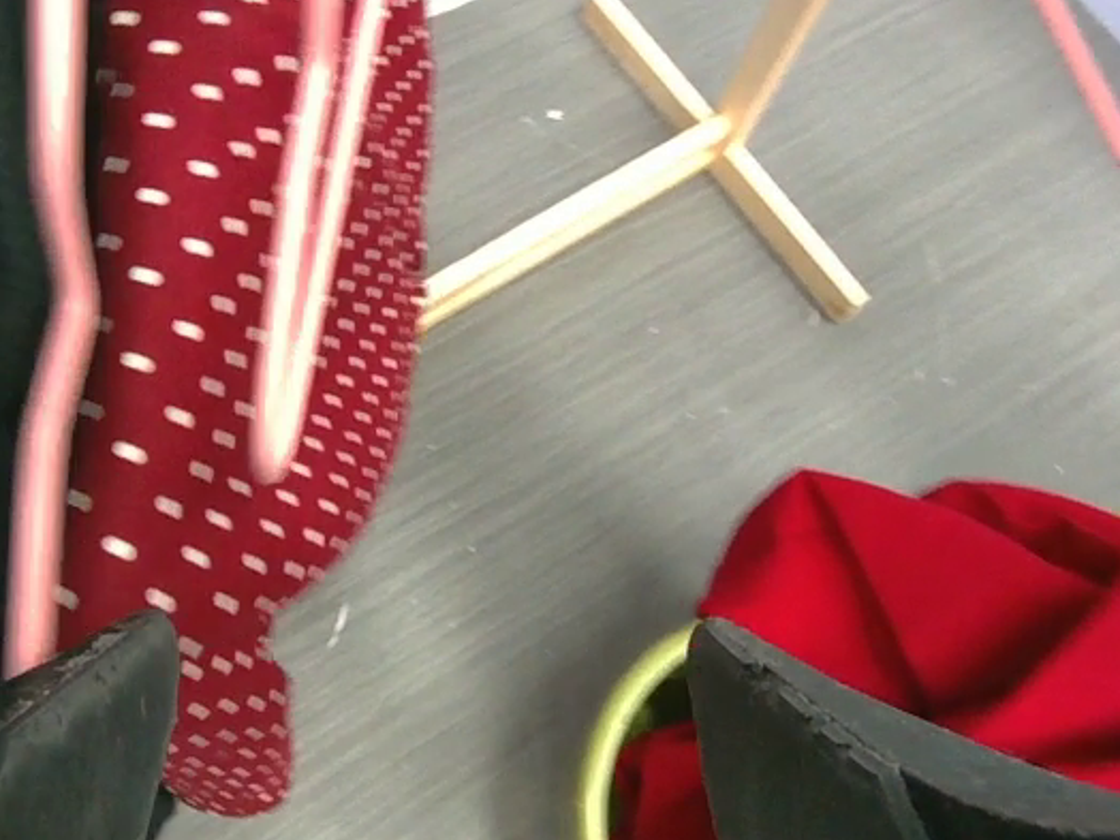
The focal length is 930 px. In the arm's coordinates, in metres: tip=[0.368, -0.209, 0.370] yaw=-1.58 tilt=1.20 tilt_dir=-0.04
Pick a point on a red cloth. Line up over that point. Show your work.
Red cloth: pixel (1089, 642)
Spot straight below the gripper: (399, 726)
Gap right in the image: about 0.209 m
Gap up in the image: about 0.010 m
Image right, in the arm's axes = (cos(yaw), sin(yaw)) = (cos(-1.58), sin(-1.58)) = (-0.009, -1.000)
Image up, in the arm's axes = (-sin(yaw), cos(yaw)) = (1.000, -0.009)
Move = gap right * image right + gap up * image up = 0.209 * (-0.009, -1.000) + 0.010 * (1.000, -0.009) = (0.008, -0.209) m
Target = tip + move = (0.368, -0.209) + (0.008, -0.209) = (0.376, -0.418) m
Distance to move = sqrt(0.008^2 + (-0.209)^2) = 0.209 m
Lined up already (within 0.02 m)? 0.209 >= 0.02, so no
